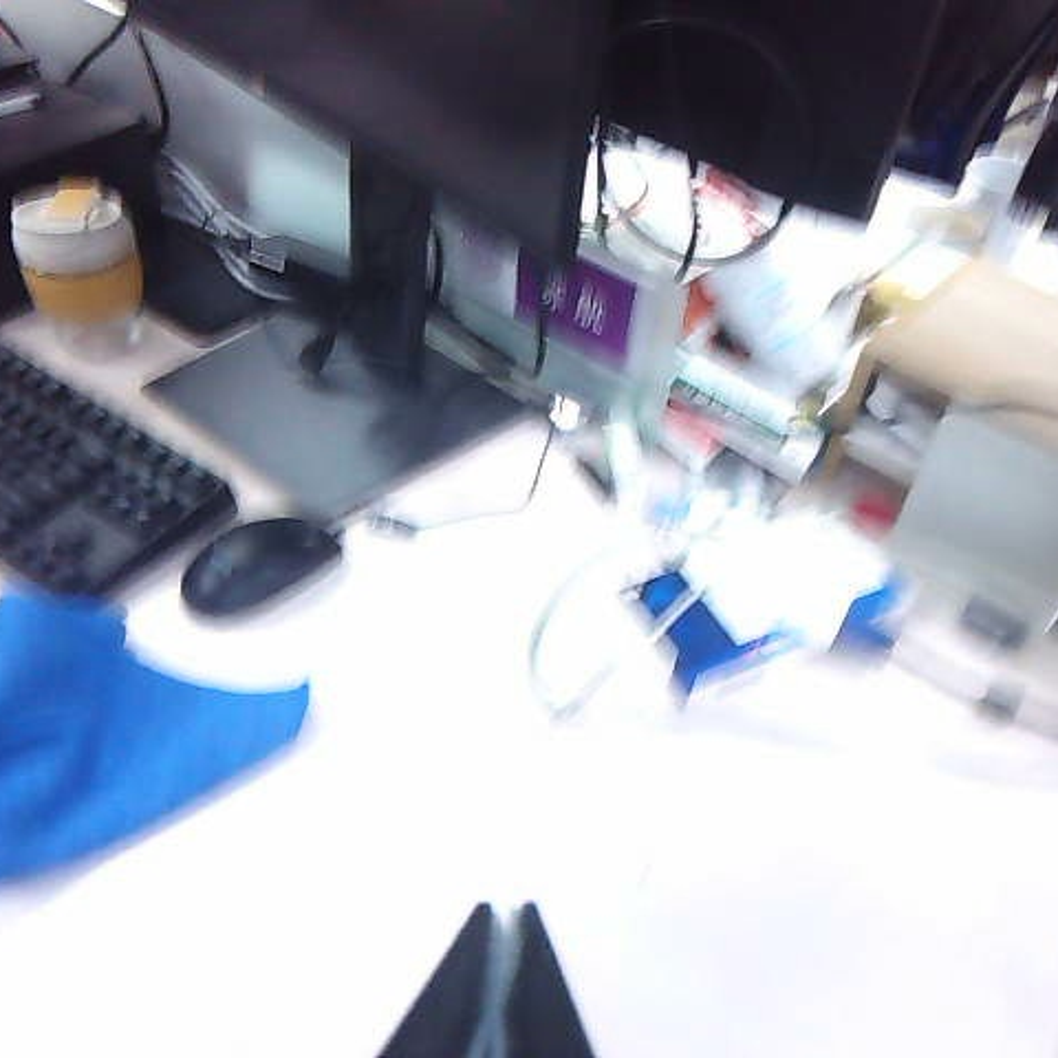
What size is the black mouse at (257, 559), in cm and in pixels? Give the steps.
Actual size ≈ 9.7 cm
Edges: (183, 597), (321, 528)
Size in pixels = √((321 − 183)² + (597 − 528)²) = 154 px
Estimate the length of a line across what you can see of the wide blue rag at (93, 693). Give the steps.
Actual size ≈ 13.9 cm
Edges: (93, 605), (93, 851)
Size in pixels = 851 − 605 = 246 px
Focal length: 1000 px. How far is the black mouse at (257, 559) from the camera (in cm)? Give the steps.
Depth = focal length × actual size ÷ size in pixels = 1000 × 9.7 ÷ 154 = 63.0 cm
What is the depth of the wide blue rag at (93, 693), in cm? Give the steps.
Depth = focal length × actual size ÷ size in pixels = 1000 × 13.9 ÷ 246 = 56.5 cm
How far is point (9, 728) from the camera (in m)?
0.521
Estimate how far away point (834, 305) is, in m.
0.838
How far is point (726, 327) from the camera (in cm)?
82.9
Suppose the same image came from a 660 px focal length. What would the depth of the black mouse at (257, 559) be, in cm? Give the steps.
Depth = focal length × actual size ÷ size in pixels = 660 × 9.7 ÷ 154 = 41.6 cm
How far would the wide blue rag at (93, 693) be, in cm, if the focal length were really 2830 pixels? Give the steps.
Depth = focal length × actual size ÷ size in pixels = 2830 × 13.9 ÷ 246 = 159.9 cm
